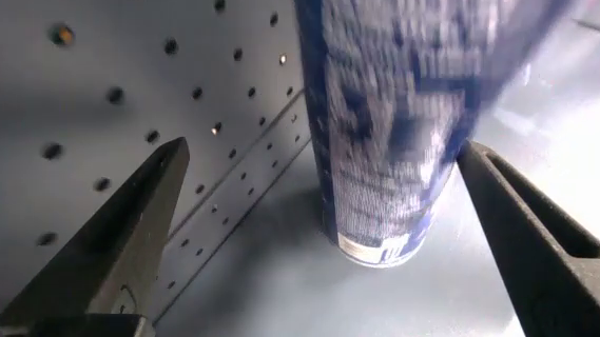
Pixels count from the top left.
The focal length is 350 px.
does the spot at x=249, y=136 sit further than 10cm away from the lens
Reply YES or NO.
YES.
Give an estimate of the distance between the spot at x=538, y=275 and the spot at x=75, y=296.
10.2cm.
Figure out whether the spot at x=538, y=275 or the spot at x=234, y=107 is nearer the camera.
The spot at x=538, y=275.
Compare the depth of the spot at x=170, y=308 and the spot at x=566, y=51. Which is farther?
The spot at x=566, y=51.
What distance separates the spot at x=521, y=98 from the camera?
25.6cm.
